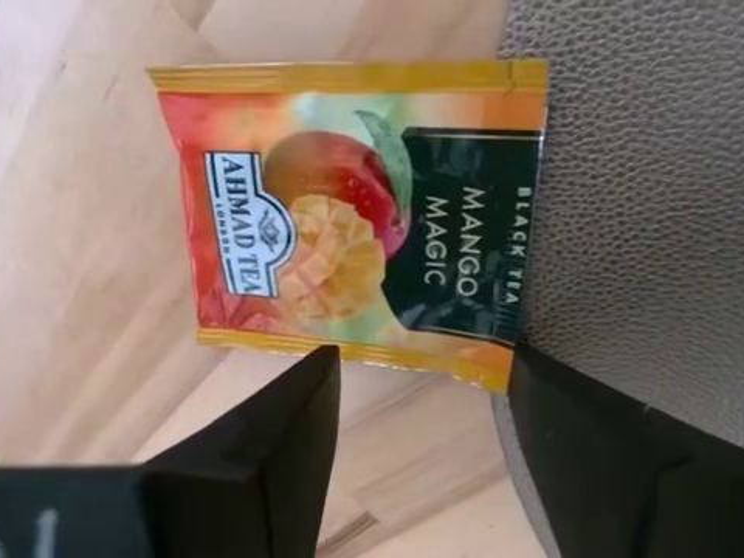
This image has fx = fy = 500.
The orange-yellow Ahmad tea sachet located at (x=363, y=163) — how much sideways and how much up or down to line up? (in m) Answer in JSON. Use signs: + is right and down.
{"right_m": -0.014, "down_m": -0.044}

